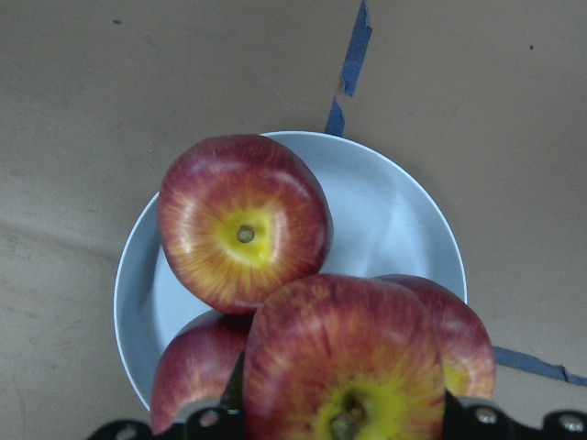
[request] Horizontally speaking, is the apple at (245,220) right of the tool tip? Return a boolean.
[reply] false
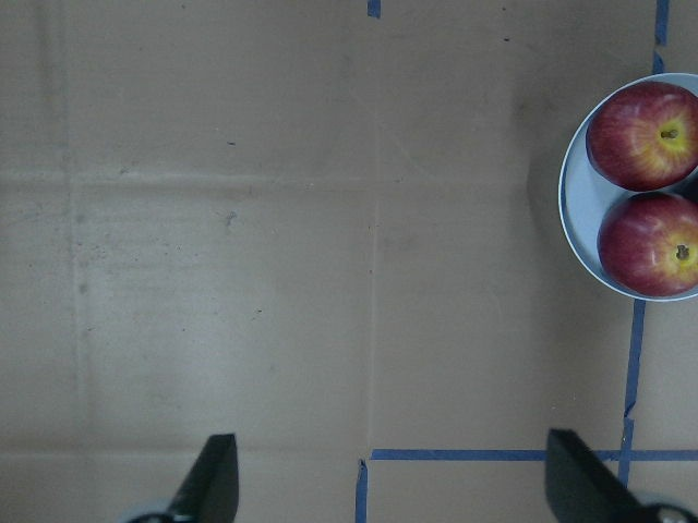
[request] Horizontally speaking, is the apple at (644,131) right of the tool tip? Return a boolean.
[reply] true
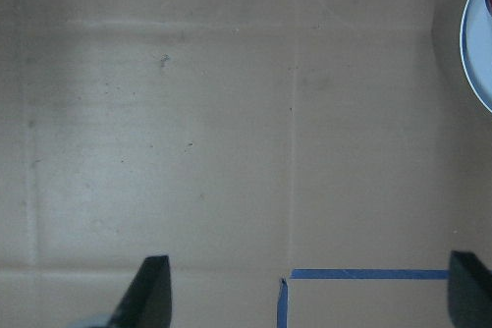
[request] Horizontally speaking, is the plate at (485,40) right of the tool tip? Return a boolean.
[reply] true
